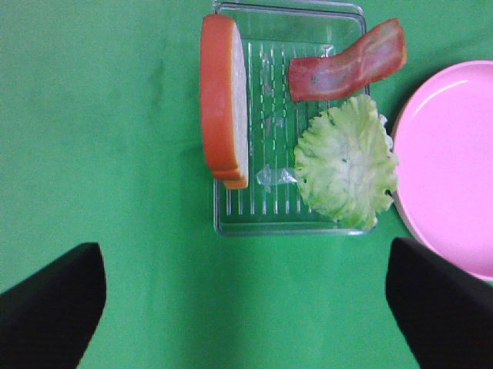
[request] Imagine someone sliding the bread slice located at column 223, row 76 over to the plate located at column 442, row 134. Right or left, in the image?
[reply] right
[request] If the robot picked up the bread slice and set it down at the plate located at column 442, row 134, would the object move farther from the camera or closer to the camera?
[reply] farther
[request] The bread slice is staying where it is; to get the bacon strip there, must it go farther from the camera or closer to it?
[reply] closer
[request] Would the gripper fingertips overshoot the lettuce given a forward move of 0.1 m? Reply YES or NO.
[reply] NO
